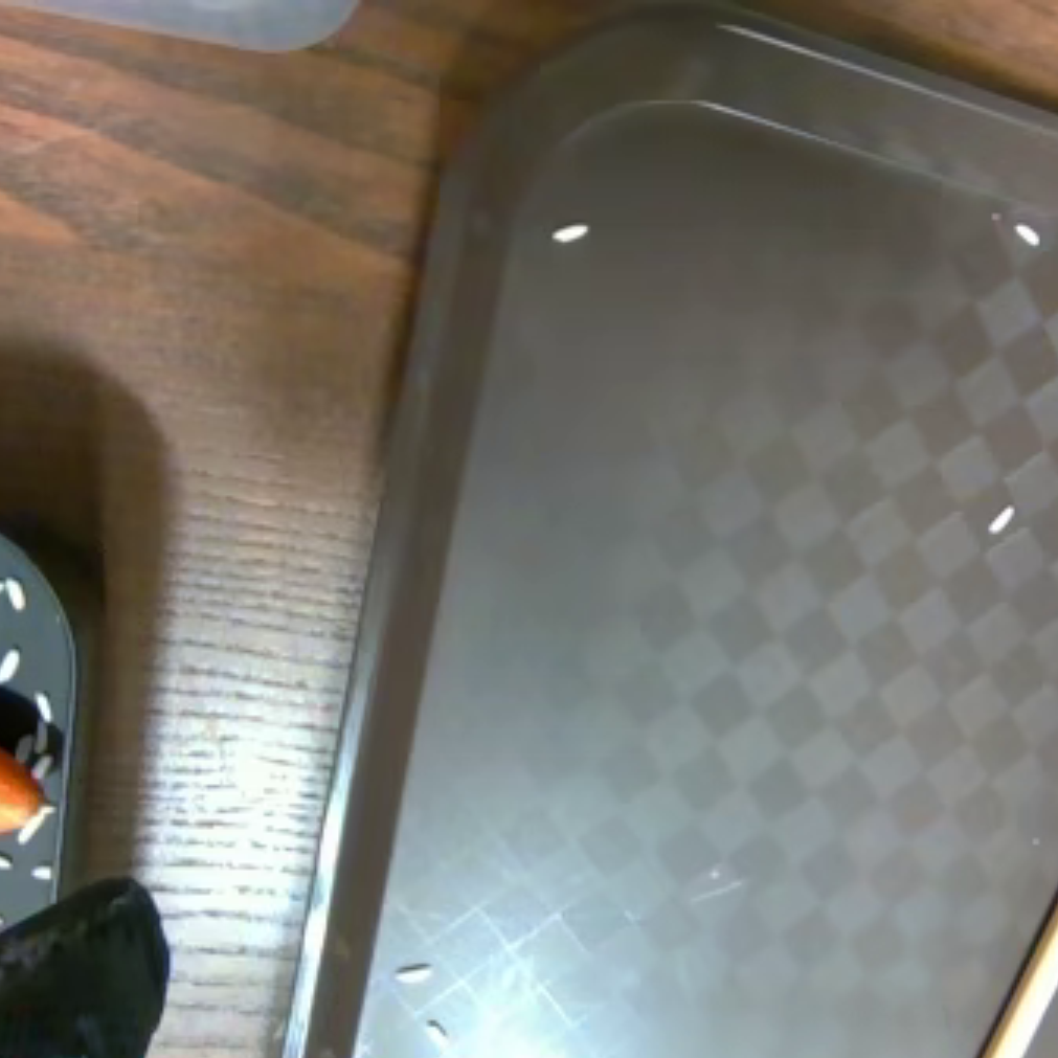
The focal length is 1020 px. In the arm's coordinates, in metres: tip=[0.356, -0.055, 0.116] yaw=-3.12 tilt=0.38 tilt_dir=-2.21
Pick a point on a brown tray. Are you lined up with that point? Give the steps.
Brown tray: at (937, 412)
Where the gripper would land: (504, 639)
Gap right in the image: about 0.095 m
Gap up in the image: about 0.047 m
Image right, in the arm's axes = (cos(yaw), sin(yaw)) = (cos(-3.12), sin(-3.12)) = (-1.000, -0.022)
Image up, in the arm's axes = (-sin(yaw), cos(yaw)) = (0.022, -1.000)
Move = gap right * image right + gap up * image up = 0.095 * (-1.000, -0.022) + 0.047 * (0.022, -1.000) = (-0.094, -0.049) m
Goal = tip + move = (0.356, -0.055) + (-0.094, -0.049) = (0.262, -0.104) m
Length of the move = sqrt((-0.094)^2 + (-0.049)^2) = 0.106 m
Lined up (within 0.02 m)? 0.106 >= 0.02, so no
